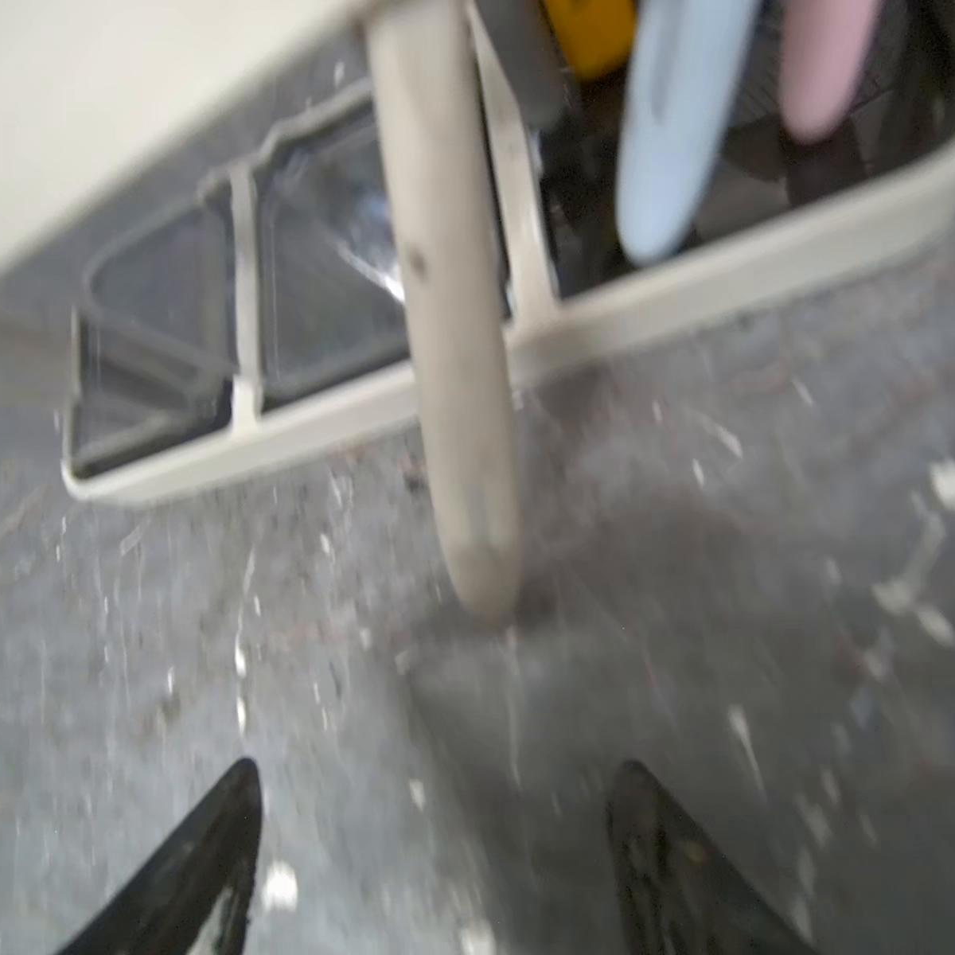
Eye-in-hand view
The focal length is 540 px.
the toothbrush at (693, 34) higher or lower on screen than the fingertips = higher
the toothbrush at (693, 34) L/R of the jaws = right
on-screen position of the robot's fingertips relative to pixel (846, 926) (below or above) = above
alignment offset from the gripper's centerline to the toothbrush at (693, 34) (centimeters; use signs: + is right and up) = 3, 11
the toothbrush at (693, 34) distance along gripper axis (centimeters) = 3
